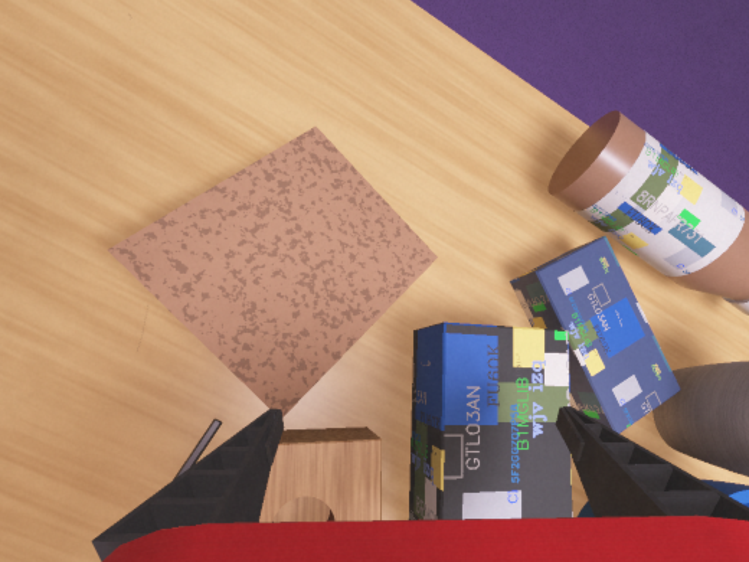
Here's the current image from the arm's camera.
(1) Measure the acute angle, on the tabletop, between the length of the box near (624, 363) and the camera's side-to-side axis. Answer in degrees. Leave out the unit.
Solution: 63
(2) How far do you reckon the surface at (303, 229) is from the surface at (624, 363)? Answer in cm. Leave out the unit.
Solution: 15.5
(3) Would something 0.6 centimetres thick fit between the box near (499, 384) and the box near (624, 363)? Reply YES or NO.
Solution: YES.
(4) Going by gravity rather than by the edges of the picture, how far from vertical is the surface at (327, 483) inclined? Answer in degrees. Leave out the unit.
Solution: 90
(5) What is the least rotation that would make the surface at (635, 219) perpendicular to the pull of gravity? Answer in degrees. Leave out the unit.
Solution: 66
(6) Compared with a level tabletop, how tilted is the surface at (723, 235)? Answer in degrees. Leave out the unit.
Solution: 24
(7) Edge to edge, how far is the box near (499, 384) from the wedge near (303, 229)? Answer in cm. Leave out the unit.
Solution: 1.6
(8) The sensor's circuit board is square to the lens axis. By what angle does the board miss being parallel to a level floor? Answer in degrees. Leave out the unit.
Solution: 16
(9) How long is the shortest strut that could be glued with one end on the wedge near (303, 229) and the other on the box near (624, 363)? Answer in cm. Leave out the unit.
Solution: 3.8
